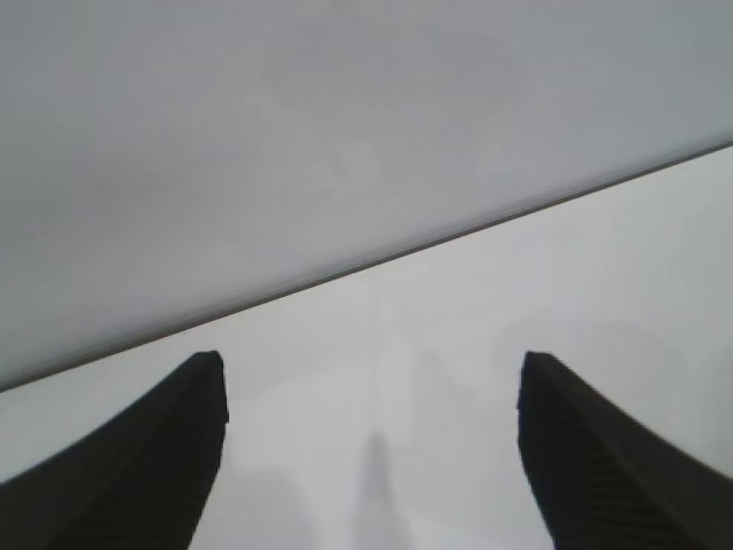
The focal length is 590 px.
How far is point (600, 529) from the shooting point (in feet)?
0.285

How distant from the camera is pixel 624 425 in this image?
0.092 metres

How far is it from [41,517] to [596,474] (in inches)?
2.88

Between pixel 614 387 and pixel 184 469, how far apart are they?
0.932 feet

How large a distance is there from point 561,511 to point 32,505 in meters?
0.080

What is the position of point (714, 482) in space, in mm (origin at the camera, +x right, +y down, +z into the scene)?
(44, 29, 77)

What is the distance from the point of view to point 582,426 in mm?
93

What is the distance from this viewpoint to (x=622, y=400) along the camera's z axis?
0.324 m

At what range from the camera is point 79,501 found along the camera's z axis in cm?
7.0

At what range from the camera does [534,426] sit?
0.115 meters

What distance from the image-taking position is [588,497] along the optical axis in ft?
0.300

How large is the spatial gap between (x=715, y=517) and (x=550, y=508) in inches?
1.72

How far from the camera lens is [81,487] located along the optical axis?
0.241 feet

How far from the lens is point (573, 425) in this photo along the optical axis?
0.097m

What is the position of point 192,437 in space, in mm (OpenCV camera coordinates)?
(-31, 31, 103)

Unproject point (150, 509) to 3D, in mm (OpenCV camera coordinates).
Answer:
(-32, 36, 86)
